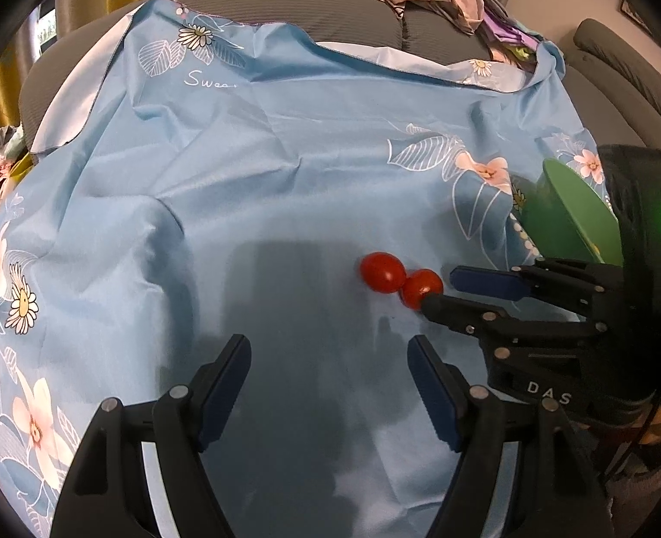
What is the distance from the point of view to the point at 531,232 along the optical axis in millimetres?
194

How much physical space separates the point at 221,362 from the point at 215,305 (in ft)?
0.23

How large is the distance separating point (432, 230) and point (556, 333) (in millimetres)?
144

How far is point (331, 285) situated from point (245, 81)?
1.216ft

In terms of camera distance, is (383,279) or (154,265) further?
(383,279)

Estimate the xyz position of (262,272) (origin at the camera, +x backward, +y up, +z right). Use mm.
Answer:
(-169, -2, -45)

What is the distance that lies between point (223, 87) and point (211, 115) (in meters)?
0.14

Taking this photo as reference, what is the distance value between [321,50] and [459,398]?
18.92 inches

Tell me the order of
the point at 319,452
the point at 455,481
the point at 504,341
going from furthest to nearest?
the point at 319,452
the point at 504,341
the point at 455,481

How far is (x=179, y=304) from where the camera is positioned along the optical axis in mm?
135

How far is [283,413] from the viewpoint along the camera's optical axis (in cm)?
12.7

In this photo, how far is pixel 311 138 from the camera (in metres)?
0.23

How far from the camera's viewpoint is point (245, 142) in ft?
0.64

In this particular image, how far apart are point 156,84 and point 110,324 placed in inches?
13.25

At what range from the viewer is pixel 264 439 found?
117 millimetres

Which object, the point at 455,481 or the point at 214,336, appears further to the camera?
the point at 214,336

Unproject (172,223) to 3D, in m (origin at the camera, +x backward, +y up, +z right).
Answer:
(-0.157, 0.032, -0.109)

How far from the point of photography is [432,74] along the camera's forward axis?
15.57 inches

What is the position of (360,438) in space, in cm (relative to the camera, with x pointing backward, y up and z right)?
(-12.5, -9.4, 1.7)

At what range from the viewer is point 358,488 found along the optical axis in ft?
0.35

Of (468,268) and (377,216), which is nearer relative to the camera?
(468,268)

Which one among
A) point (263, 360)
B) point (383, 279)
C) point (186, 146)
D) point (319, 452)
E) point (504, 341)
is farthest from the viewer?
point (186, 146)

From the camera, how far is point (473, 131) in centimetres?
33.3
